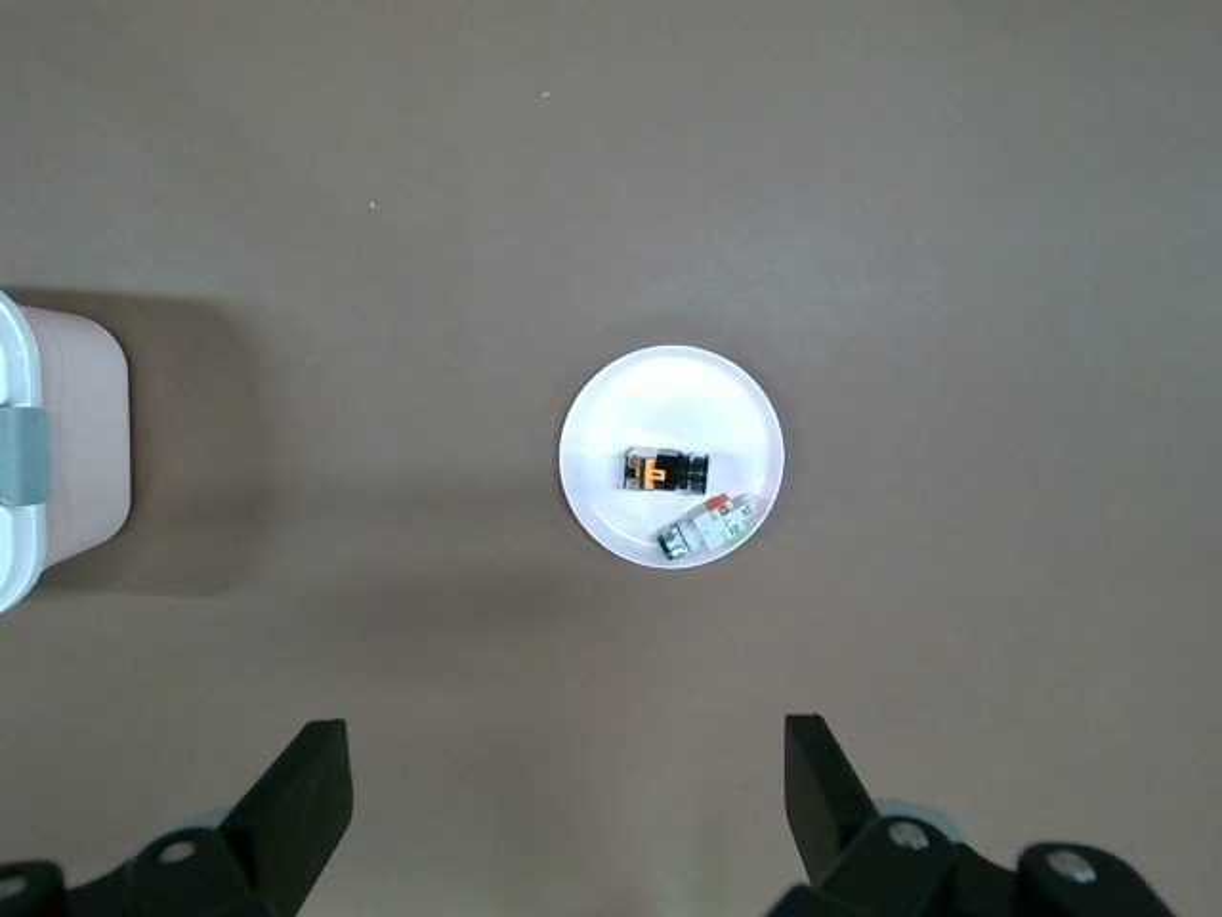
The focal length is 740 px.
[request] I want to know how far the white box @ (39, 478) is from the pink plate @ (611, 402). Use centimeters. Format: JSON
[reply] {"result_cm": 40.8}
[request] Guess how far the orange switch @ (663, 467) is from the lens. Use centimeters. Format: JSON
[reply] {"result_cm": 59.0}
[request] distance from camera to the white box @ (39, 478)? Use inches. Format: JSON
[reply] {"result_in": 19.3}
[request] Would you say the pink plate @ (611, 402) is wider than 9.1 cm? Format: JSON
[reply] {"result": true}
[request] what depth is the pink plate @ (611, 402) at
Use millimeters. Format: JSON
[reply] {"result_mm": 618}
